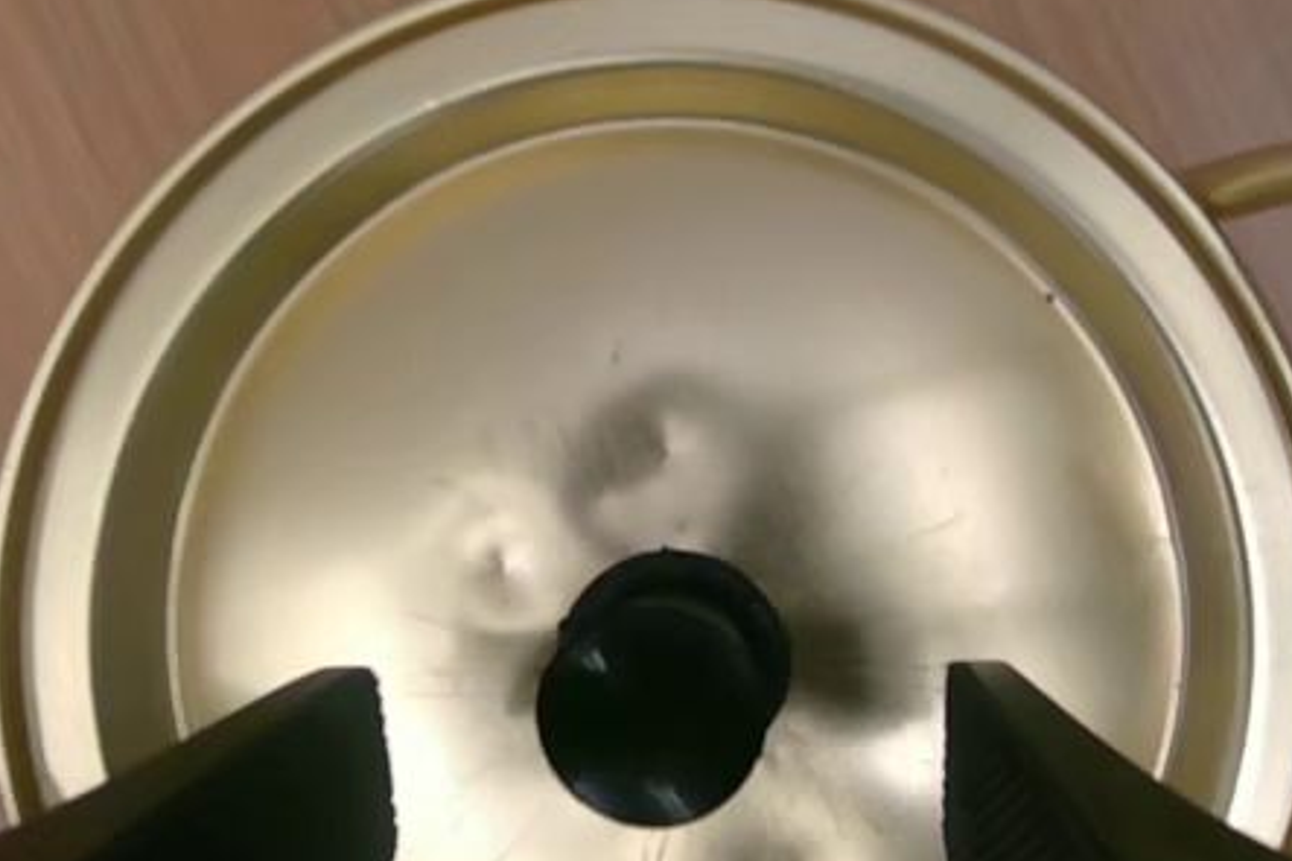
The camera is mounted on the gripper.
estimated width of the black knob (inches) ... 0.9
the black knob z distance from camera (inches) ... 4.7
